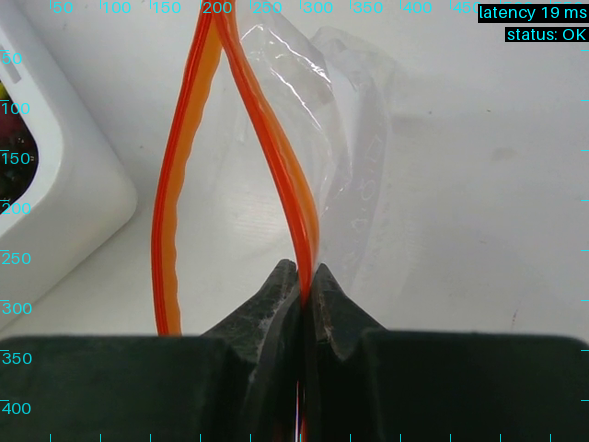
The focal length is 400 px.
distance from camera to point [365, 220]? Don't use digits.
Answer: fourteen inches
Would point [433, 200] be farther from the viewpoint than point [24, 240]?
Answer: yes
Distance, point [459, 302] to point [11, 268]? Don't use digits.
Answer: fourteen inches
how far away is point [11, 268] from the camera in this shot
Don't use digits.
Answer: thirteen inches
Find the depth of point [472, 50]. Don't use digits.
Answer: fourteen inches
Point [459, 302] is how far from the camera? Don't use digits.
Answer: thirteen inches
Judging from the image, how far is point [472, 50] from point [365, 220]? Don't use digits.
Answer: seven inches
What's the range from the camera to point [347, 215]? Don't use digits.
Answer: fourteen inches
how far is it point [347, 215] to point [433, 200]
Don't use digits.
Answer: three inches
